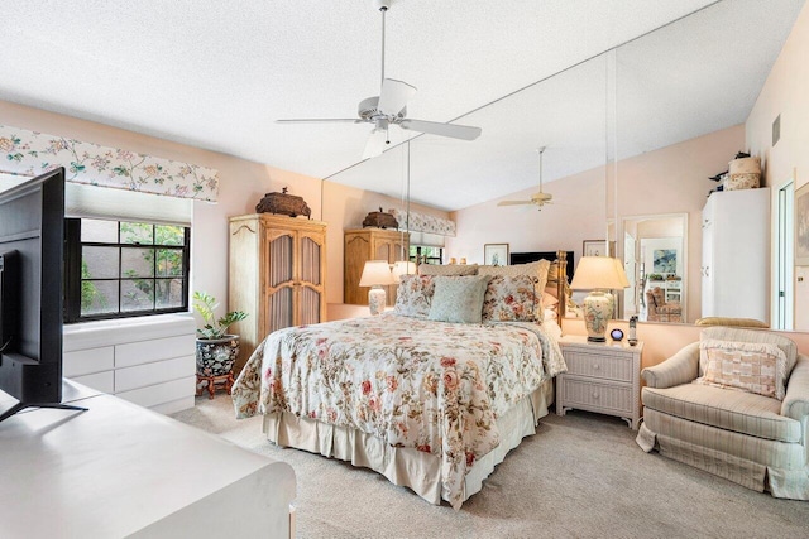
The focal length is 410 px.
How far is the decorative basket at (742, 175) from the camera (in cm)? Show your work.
Opposite edges: (725, 177), (761, 176)
True span ≈ 25.1 cm
Span in the image = √((761 − 725)² + (177 − 176)²) = 36 px
Depth = focal length × true span / span in the image = 410 × 25.1 / 36 = 285.9 cm
